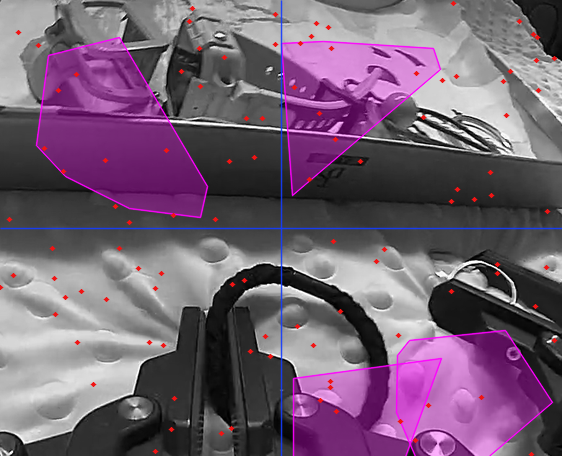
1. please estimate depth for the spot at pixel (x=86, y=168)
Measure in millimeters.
132
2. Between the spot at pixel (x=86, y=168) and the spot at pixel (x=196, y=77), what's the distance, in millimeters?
48
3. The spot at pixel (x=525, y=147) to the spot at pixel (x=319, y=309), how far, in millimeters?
212
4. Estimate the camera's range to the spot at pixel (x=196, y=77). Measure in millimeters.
141
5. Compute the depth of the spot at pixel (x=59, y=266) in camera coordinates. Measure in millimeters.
119
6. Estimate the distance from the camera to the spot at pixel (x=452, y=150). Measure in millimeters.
163
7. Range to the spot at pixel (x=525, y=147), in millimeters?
260
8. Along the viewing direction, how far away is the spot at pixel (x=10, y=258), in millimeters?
115
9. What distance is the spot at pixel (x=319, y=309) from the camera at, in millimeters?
133
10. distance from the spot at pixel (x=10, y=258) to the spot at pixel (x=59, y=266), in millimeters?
16
